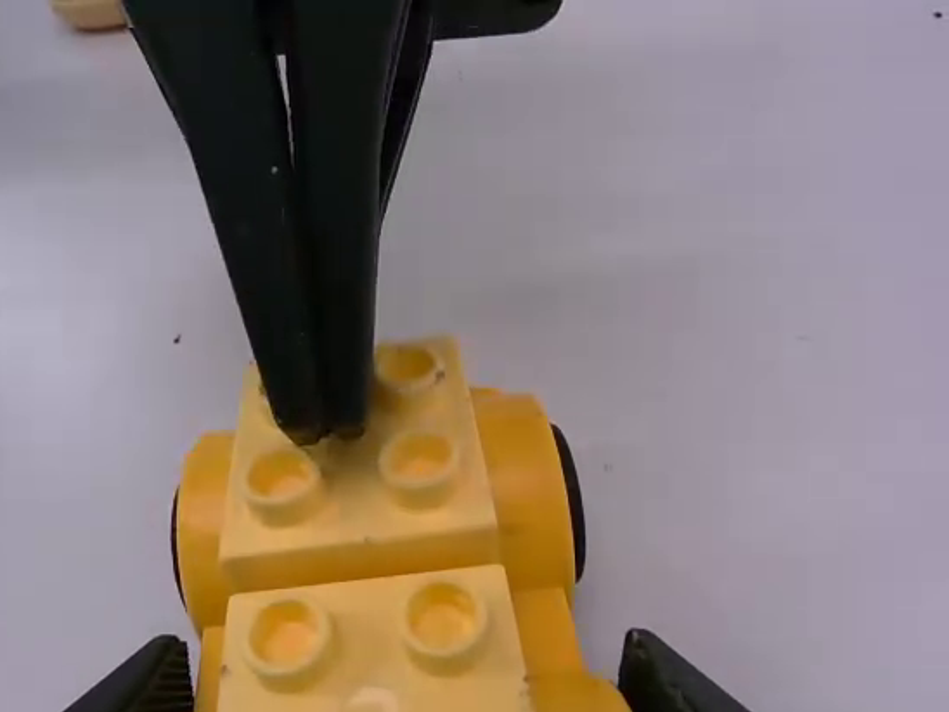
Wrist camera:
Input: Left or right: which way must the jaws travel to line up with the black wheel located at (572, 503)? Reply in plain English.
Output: Relative to the end effector, the black wheel located at (572, 503) falls on the right.
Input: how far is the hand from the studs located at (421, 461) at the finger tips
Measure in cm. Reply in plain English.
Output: The Euclidean distance from the gripper fingertips to the studs located at (421, 461) is 3.1 cm.
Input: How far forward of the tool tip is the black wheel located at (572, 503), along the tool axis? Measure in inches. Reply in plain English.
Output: The axial distance from the jaws to the black wheel located at (572, 503) is 0.7 in.
